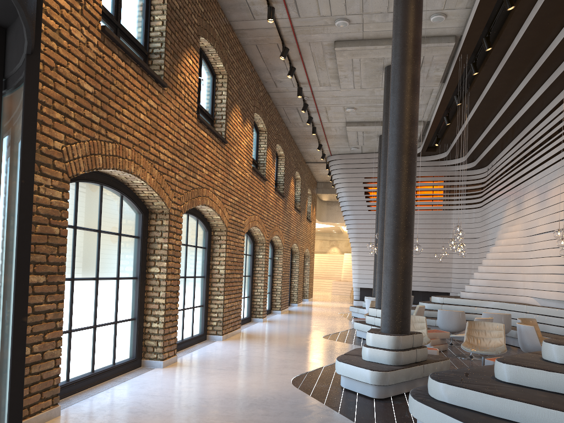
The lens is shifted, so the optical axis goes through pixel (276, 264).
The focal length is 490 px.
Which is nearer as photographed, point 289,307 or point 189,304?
point 189,304

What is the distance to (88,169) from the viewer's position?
16.0ft

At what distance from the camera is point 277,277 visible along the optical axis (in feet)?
53.2

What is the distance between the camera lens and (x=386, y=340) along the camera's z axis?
598 centimetres

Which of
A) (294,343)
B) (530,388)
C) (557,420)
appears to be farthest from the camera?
(294,343)

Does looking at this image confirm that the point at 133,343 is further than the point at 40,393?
Yes

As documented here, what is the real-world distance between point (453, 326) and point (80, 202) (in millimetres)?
7909

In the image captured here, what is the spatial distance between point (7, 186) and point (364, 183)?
57.1ft

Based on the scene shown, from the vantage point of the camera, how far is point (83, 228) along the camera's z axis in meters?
5.43

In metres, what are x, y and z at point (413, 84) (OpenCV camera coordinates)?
(1.74, -2.28, 6.16)

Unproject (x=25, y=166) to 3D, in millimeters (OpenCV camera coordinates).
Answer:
(-1219, -474, 2361)

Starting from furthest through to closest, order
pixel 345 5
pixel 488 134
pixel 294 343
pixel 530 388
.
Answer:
1. pixel 488 134
2. pixel 294 343
3. pixel 345 5
4. pixel 530 388

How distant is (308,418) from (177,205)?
3795 millimetres

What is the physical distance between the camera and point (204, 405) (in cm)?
510

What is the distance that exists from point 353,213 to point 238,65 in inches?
402

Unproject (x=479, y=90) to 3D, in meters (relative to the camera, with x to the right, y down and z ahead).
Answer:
(4.84, -4.15, 11.58)

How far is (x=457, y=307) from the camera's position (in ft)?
41.7

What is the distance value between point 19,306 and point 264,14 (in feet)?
26.9

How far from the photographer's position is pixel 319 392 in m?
5.87

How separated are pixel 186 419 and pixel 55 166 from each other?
262 cm

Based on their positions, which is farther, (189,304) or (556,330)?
(556,330)

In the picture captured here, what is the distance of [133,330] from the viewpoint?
6748mm

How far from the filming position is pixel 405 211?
613cm
